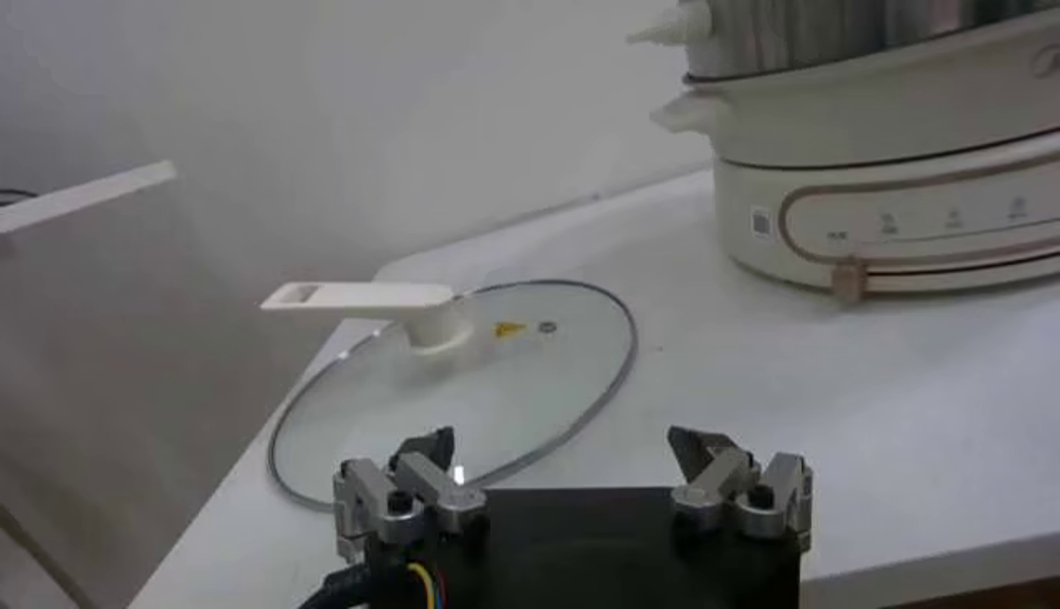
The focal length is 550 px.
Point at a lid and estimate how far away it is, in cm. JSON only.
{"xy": [517, 388], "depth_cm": 38.0}
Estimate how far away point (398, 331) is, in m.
0.541
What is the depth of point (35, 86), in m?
0.718
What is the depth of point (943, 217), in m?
0.294
